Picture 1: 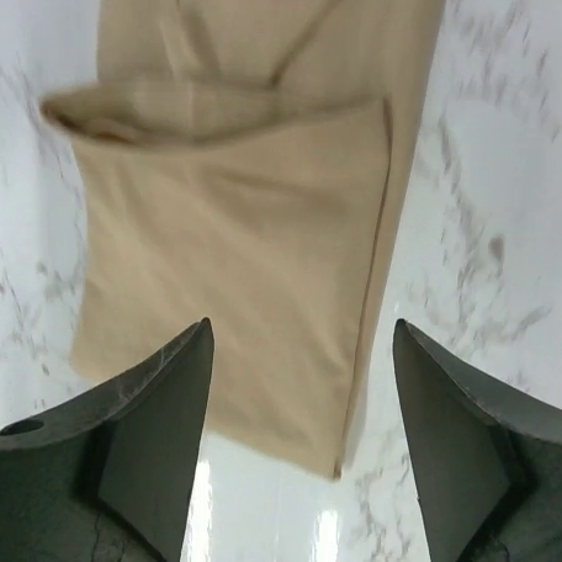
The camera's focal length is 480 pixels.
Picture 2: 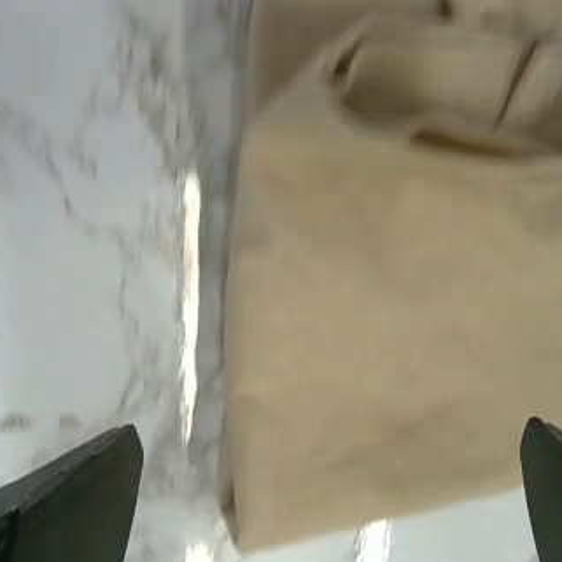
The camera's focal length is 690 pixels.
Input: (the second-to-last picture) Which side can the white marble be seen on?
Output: Right
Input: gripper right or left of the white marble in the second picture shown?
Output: Right
